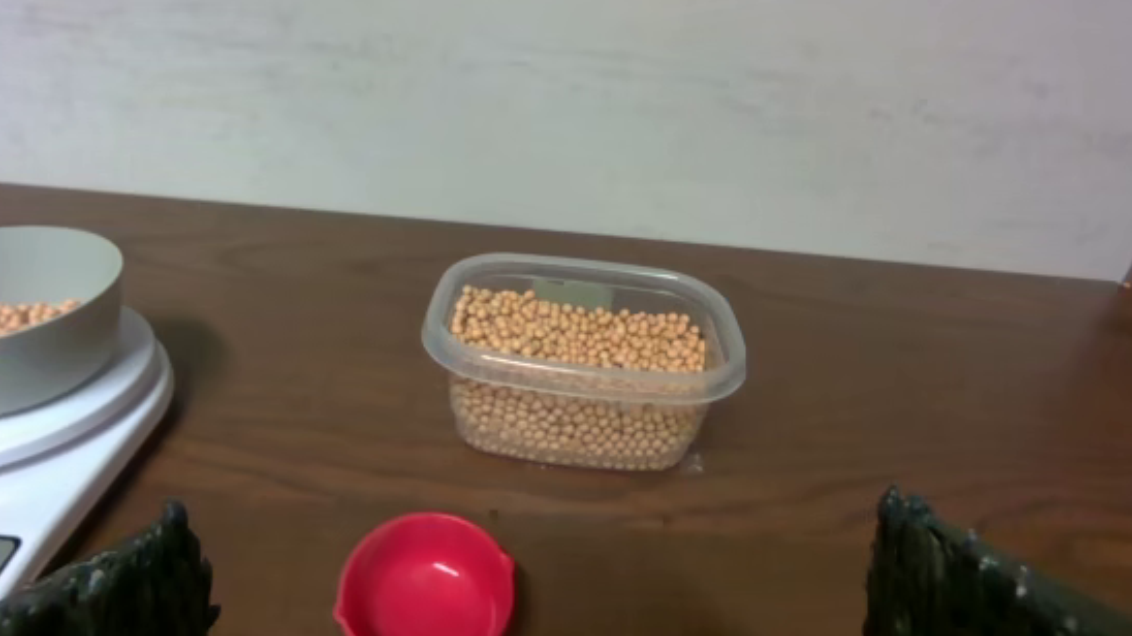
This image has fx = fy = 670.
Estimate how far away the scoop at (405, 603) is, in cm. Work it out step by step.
True size ≈ 6.2 cm
Opposite edges: (340, 589), (504, 625)
Size in the image = √((504 - 340)² + (625 - 589)²) = 168 px
Distance = focal length × true size / size in the image = 670 × 6.2 / 168 = 24.7 cm
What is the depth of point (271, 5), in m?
0.52
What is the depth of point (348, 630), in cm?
23.1
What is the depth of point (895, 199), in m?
0.60
